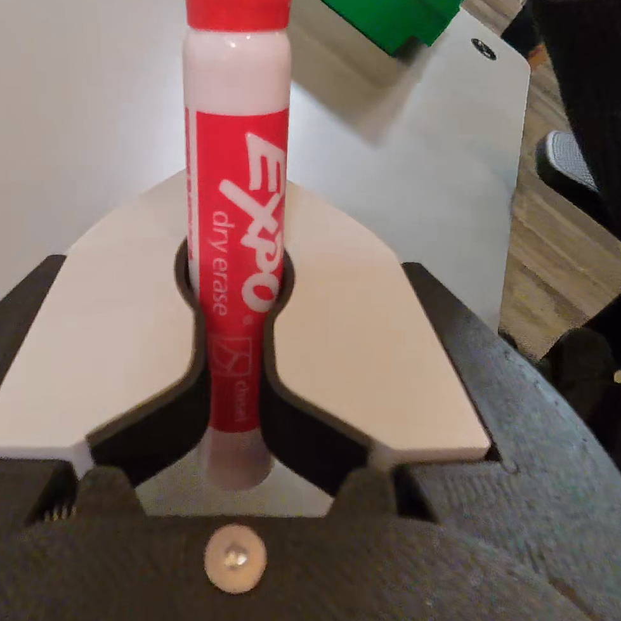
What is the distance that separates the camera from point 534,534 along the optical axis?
0.065m

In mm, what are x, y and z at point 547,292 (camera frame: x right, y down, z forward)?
(771, -87, 1855)

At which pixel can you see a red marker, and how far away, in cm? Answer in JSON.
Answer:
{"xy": [238, 10], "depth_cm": 5.8}

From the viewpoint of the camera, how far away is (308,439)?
0.076 metres

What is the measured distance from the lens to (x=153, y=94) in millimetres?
241

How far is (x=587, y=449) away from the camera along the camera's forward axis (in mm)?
74

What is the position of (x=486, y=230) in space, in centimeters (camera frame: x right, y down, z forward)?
(11.3, -5.7, 35.4)

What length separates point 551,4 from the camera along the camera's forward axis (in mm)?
228

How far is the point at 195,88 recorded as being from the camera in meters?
0.065

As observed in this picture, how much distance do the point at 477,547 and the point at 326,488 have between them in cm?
2.7

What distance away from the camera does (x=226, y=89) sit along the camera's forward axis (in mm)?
64

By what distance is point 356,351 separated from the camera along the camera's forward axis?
0.081 metres
